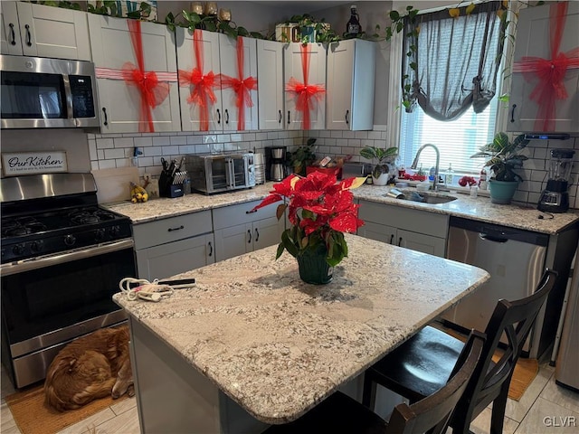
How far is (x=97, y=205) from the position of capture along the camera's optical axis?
306 cm

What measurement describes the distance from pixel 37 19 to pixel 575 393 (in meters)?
3.91

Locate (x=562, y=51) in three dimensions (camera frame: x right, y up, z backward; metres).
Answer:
(1.67, 1.01, -2.49)

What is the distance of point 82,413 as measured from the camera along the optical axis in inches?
89.1

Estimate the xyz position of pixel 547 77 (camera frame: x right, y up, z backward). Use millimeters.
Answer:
(1634, 884, -2566)

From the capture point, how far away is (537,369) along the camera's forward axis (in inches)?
103

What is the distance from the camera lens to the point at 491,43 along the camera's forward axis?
3131 mm

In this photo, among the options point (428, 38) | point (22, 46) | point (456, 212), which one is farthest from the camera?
point (428, 38)

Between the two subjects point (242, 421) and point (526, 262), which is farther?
point (526, 262)

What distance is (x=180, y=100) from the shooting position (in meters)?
3.17

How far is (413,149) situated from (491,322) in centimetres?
286

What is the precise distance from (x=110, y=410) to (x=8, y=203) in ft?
4.94

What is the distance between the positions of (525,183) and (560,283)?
78cm

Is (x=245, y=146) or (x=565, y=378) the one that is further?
(x=245, y=146)

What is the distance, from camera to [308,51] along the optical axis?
3.76 meters

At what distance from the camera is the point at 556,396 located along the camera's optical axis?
93.4 inches

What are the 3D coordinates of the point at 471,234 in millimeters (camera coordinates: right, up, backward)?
(1265, -122, -2814)

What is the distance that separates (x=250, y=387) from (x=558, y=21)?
2.80 metres

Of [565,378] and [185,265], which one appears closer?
[565,378]

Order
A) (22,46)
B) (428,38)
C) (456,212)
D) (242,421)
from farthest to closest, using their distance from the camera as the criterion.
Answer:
(428,38)
(456,212)
(22,46)
(242,421)

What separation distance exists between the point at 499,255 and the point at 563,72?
1199 millimetres

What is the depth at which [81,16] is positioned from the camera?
260 centimetres

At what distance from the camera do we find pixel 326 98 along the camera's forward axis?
3.82 m
